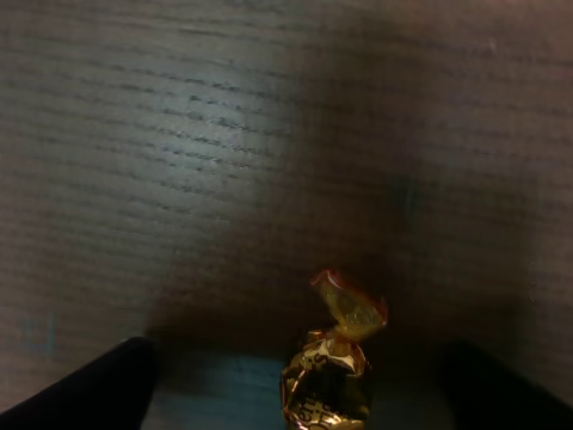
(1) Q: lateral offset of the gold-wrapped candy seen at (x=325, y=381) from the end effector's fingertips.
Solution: 0.004 m right
